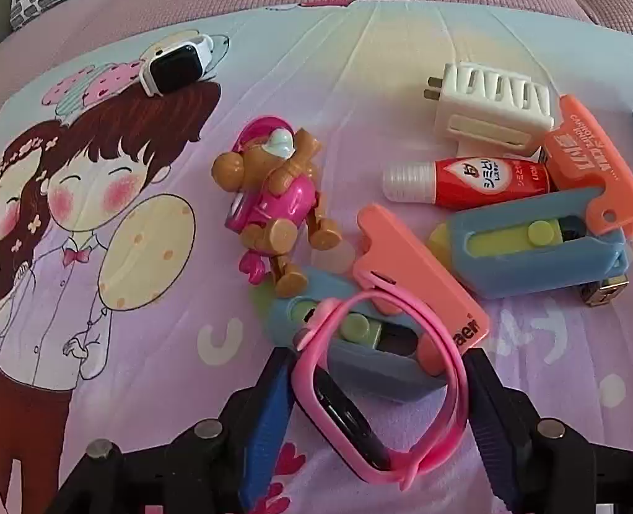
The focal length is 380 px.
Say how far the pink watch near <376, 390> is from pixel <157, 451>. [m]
Estimated: 0.075m.
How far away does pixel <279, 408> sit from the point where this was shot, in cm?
It's 9.8cm away.
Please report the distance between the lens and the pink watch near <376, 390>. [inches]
Approximately 4.8in.
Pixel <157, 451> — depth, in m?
Its depth is about 0.076m.
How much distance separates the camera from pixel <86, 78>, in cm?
It's 29.6cm away.
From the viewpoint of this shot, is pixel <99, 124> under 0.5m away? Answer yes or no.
Yes.
